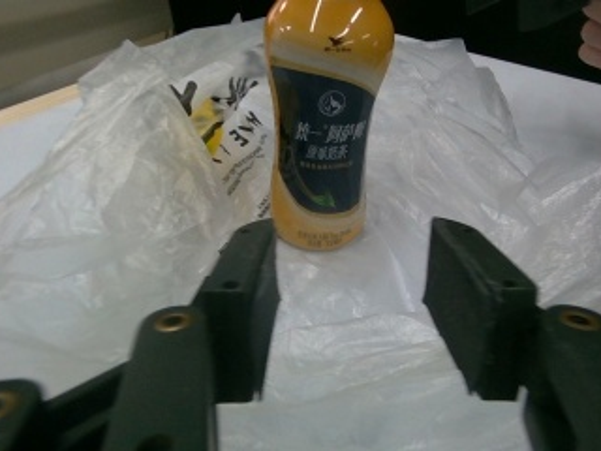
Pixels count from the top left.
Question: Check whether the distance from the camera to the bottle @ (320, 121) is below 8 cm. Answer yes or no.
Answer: No

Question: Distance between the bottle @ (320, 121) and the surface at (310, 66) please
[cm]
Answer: Roughly 2.6 cm

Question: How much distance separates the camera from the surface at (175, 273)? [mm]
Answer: Roughly 235 mm

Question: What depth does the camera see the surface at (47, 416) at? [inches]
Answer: Roughly 2.3 in

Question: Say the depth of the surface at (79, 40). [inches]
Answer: Roughly 56.8 in

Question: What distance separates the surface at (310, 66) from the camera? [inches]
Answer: Roughly 7.2 in

